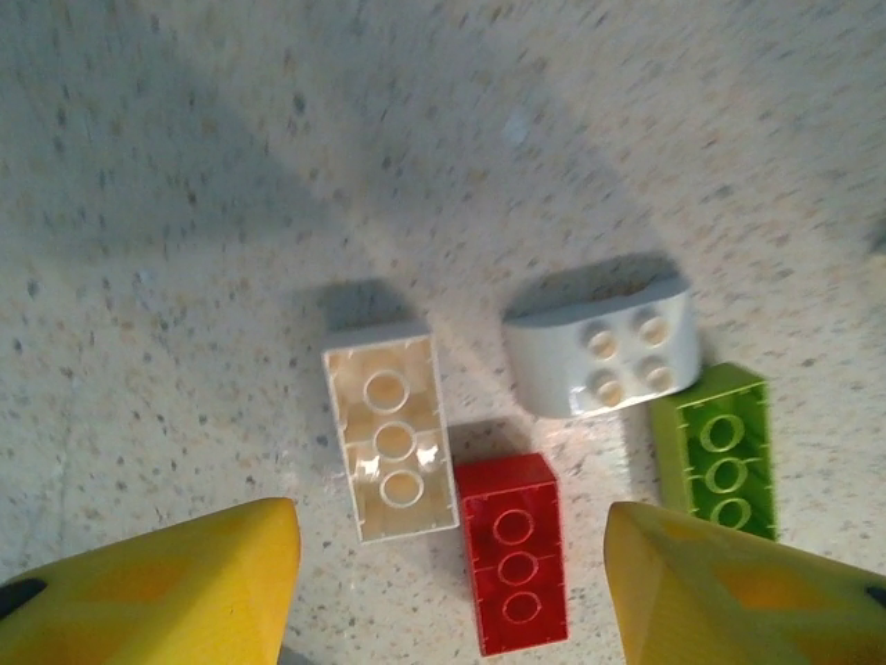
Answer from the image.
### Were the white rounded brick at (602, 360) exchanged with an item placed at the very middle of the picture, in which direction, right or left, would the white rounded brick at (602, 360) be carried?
Left.

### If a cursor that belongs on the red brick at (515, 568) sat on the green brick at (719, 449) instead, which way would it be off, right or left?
Right.

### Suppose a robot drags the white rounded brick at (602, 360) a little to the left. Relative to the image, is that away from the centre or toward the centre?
Toward the centre.

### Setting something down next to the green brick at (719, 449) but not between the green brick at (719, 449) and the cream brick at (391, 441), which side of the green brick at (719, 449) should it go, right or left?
Right.

